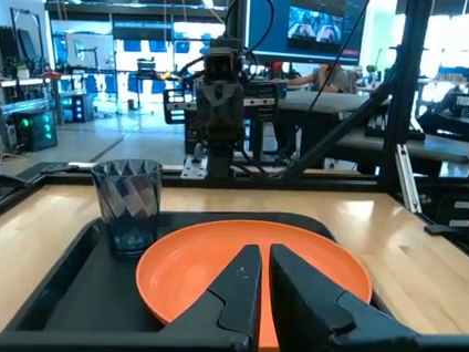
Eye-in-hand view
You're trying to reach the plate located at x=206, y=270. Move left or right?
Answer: The side of the gripper that the plate located at x=206, y=270 is on is the left.
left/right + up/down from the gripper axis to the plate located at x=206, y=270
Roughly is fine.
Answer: The alignment correction needed for the plate located at x=206, y=270 in the gripper frame is 0.04 metres left and 0.17 metres down.
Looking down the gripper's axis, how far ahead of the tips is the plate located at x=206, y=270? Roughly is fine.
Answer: The gripper's remaining advance to be level with the plate located at x=206, y=270 is 0.28 metres.
